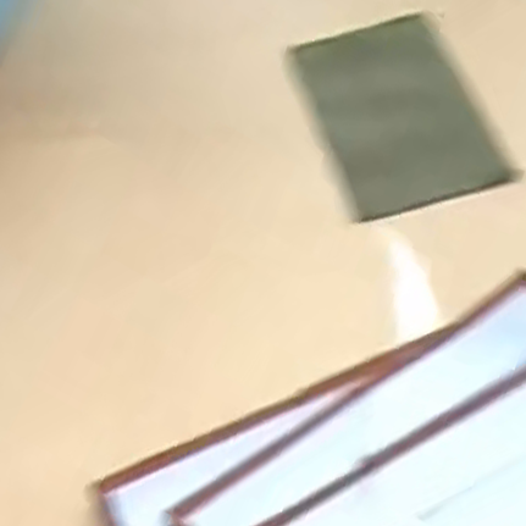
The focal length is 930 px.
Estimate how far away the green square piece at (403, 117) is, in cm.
61.9
